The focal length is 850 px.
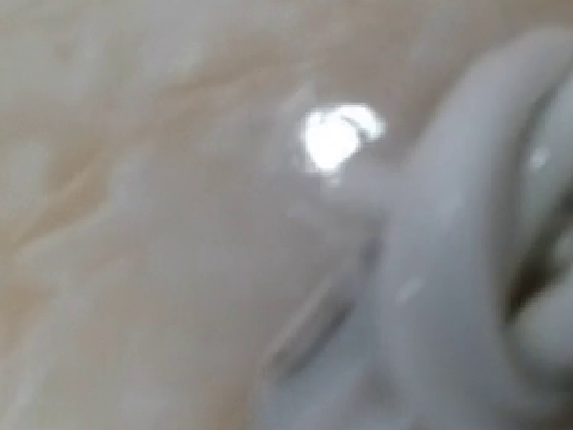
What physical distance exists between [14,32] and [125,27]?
0.074 ft

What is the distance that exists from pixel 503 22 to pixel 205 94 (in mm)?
47

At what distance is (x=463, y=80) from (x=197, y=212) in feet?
0.15

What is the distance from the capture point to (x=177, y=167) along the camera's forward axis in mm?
133

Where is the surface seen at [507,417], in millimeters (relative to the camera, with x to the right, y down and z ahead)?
(23, 21, 84)

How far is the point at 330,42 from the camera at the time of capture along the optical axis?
12.5 centimetres

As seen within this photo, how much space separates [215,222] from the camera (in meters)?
0.13

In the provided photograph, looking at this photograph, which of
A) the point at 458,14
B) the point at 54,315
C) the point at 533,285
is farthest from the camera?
the point at 54,315

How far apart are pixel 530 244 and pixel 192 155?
0.06 metres

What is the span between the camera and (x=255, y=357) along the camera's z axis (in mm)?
129

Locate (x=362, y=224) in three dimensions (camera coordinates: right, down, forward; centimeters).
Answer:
(1.1, 0.1, 12.3)

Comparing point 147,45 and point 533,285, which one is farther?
point 147,45

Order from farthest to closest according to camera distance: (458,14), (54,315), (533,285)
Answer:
(54,315) > (458,14) > (533,285)

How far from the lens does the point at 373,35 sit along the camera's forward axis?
12.2 cm

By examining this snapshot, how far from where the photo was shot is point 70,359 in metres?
0.14

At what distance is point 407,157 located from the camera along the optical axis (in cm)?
12.1

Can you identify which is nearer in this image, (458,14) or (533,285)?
(533,285)

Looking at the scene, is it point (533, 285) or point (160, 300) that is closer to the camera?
point (533, 285)

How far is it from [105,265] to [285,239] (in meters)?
0.03

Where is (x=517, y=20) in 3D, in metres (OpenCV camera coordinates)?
(0.032, -0.027, 0.116)

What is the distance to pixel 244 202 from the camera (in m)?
0.13

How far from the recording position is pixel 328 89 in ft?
0.41
